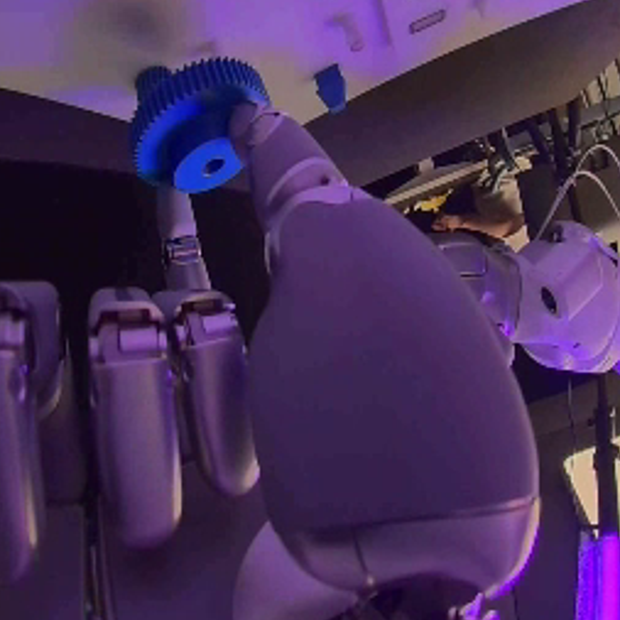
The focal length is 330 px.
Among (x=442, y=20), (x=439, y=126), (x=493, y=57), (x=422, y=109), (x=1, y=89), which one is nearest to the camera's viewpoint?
(x=1, y=89)

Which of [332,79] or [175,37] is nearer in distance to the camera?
[175,37]

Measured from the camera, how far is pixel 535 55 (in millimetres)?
270

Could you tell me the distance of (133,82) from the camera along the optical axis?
0.14m

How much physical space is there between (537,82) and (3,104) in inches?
21.96

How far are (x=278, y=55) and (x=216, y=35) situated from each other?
0.05 meters

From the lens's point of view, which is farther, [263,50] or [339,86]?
[339,86]

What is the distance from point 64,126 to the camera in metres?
0.16

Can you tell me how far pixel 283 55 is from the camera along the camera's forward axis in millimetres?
176

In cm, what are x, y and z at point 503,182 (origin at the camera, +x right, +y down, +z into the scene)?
(94.1, -45.6, 140.4)

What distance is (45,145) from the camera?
0.554 feet

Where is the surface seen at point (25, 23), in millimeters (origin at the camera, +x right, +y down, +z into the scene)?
(-110, -88, 77)

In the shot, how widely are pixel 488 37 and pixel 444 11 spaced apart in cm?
9.6

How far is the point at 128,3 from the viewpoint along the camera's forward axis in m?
0.10

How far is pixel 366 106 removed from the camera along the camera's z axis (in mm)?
293

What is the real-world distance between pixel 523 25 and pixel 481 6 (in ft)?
0.30

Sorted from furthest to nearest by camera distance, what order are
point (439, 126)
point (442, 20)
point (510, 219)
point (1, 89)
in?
point (510, 219)
point (439, 126)
point (442, 20)
point (1, 89)

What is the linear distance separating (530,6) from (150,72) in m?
0.26

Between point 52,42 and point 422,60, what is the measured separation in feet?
0.82

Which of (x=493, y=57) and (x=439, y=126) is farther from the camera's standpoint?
(x=439, y=126)

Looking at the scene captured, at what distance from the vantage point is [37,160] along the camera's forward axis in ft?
0.59

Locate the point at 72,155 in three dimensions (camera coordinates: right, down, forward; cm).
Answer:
(-17.8, -9.0, 19.5)

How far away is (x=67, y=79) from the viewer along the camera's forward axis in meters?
0.12
